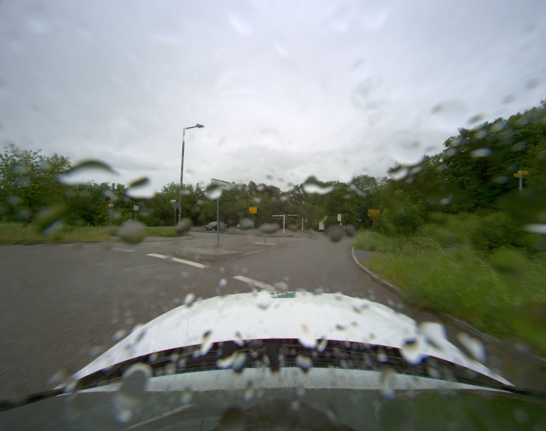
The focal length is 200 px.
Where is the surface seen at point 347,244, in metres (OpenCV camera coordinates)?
(4.94, 2.08, 14.27)

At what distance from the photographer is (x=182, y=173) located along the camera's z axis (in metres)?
15.6

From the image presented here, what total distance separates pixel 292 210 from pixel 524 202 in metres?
35.1

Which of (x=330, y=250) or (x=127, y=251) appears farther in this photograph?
(x=330, y=250)

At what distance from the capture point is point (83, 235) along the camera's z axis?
10.8 m

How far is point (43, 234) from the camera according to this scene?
10.1 m

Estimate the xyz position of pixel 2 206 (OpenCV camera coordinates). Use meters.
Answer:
(-39.04, -1.04, 29.11)

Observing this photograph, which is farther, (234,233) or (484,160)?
(484,160)

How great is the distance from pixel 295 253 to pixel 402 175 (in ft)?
40.8

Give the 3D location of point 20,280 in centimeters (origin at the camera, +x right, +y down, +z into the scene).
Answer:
(-569, 145, 453)

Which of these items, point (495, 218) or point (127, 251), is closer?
point (495, 218)

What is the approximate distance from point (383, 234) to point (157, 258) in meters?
11.7

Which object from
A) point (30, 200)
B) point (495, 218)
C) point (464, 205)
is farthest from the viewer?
point (464, 205)

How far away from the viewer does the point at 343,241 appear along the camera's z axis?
1672 cm

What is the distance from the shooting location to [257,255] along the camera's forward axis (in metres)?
7.98

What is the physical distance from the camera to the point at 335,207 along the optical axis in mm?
59285

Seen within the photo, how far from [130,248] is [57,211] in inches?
1383

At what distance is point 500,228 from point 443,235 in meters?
7.99

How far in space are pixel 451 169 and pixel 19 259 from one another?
40999 mm

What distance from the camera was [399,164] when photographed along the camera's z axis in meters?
17.0

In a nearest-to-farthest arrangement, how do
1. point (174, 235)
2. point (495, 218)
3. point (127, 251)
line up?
point (495, 218) → point (127, 251) → point (174, 235)

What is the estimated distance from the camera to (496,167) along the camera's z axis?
2456cm

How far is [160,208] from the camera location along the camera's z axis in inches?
1613
